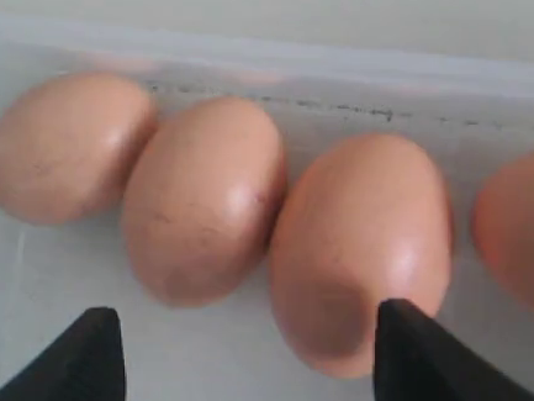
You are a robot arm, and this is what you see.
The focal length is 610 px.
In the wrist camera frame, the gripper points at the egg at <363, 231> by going up.
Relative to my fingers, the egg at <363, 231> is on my right.
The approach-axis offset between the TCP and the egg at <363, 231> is 0.8 in.
